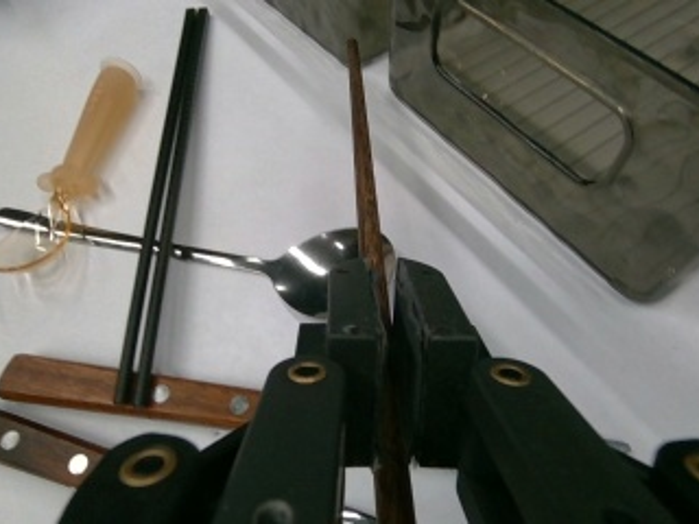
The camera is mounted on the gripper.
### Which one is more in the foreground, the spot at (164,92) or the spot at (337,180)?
The spot at (337,180)

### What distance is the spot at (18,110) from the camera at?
25.3 centimeters

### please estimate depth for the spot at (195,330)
17.5 centimeters

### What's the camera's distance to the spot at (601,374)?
15.8 centimeters

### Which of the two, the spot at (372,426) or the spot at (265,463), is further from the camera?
The spot at (372,426)

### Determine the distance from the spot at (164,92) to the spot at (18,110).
8.4 centimeters

